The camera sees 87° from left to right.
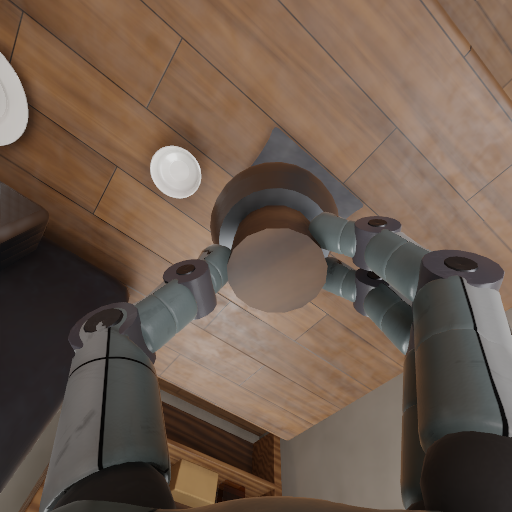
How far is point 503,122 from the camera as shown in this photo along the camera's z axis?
43.7 cm

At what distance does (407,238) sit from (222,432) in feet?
8.237

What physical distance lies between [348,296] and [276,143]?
402mm

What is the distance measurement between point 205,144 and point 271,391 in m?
0.698

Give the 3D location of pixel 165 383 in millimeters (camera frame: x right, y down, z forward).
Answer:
(-756, 1065, 2228)

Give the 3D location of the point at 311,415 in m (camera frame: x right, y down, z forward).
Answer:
(0.176, 0.507, 0.848)

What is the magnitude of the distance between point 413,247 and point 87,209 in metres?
0.610

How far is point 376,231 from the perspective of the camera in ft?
0.307

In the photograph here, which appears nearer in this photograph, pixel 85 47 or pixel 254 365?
pixel 85 47

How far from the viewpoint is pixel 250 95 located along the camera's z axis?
1.422 ft

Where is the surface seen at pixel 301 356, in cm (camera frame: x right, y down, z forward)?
(12.3, 27.1, 72.1)

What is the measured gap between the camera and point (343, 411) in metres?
1.975

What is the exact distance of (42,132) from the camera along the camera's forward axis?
0.474m

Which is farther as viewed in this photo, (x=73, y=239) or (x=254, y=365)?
(x=254, y=365)

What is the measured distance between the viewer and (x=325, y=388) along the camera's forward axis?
78.1cm

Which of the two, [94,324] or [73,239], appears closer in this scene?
[94,324]

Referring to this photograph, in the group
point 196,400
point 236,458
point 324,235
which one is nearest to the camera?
point 324,235

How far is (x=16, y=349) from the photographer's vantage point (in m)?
0.375

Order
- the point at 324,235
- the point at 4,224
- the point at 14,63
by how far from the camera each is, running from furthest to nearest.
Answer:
1. the point at 14,63
2. the point at 4,224
3. the point at 324,235

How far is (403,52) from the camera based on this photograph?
0.399 meters

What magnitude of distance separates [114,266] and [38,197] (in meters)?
0.195

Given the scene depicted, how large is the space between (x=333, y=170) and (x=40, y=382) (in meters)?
0.562

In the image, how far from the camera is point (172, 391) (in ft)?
7.469
